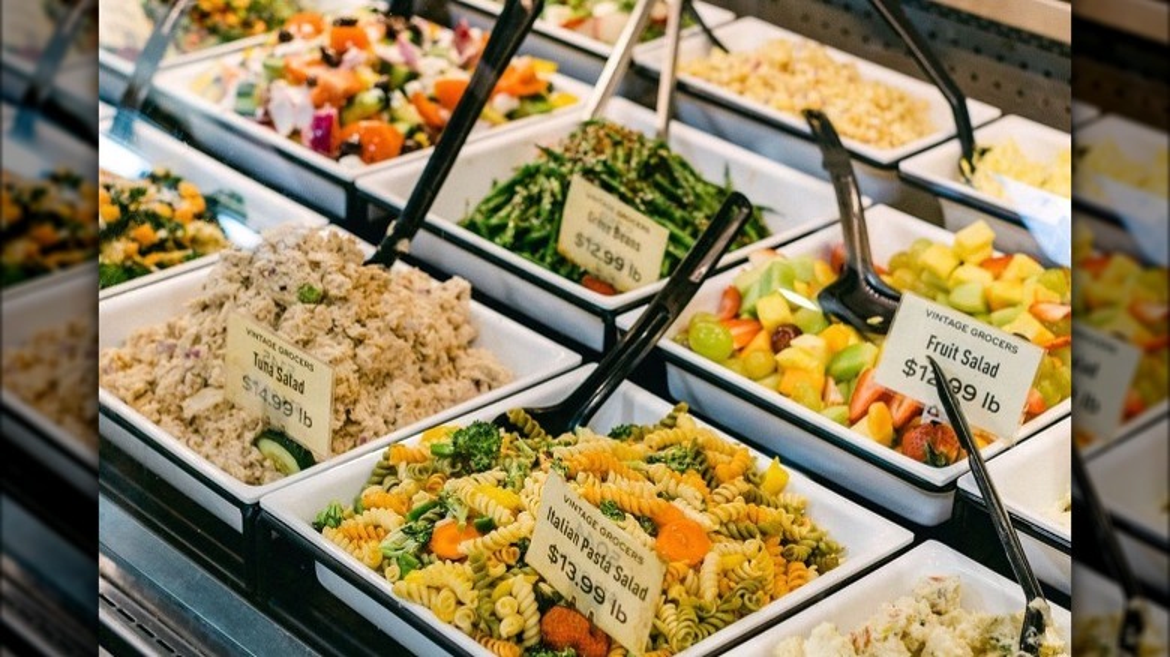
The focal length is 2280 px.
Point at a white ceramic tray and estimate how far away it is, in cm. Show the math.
Location: (548, 287)
Edges: (363, 192), (831, 192)
Apparent span = 831 - 363 = 468 px
Physical span ≈ 36.4 cm
Depth = focal length × physical span / apparent span = 2280 × 36.4 / 468 = 177.3 cm
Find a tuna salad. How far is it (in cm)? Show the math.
Location: (324, 320)
Edges: (102, 371), (474, 326)
Apparent span = √((474 - 102)² + (371 - 326)²) = 375 px
Physical span ≈ 25.5 cm
Depth = focal length × physical span / apparent span = 2280 × 25.5 / 375 = 155.0 cm
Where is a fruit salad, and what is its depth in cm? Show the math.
Location: (848, 357)
Edges: (680, 342), (1070, 324)
Apparent span = √((1070 - 680)² + (342 - 324)²) = 390 px
Physical span ≈ 26.6 cm
Depth = focal length × physical span / apparent span = 2280 × 26.6 / 390 = 155.5 cm
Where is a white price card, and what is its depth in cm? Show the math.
Location: (596, 564)
Edges: (540, 495), (648, 636)
Apparent span = √((648 - 540)² + (636 - 495)²) = 178 px
Physical span ≈ 10.1 cm
Depth = focal length × physical span / apparent span = 2280 × 10.1 / 178 = 129.4 cm
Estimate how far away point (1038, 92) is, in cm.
162.8
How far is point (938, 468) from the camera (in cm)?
142.5
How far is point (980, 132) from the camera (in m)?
1.760
